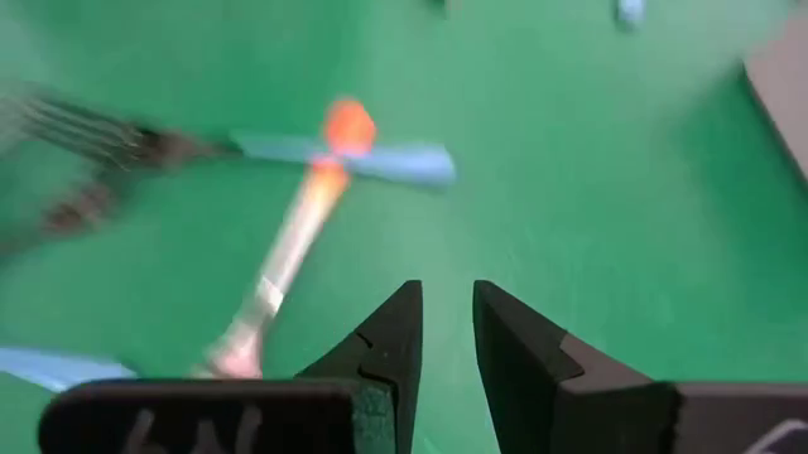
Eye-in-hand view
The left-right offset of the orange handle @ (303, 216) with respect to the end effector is 66mm left.
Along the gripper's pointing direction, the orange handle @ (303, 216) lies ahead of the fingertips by 108mm.
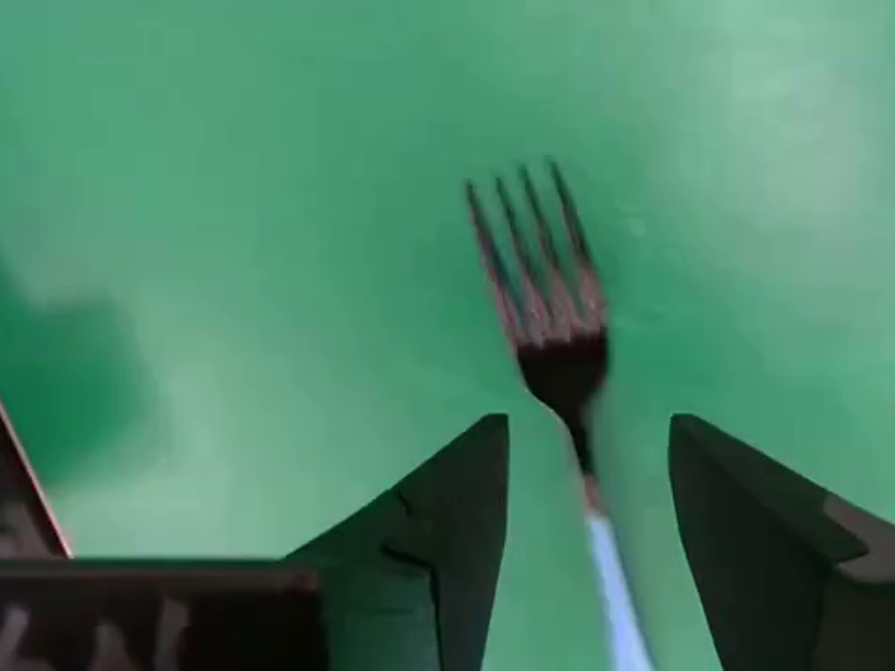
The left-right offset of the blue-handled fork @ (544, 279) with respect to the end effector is 8mm left.
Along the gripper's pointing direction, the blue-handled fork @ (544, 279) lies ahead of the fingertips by 38mm.
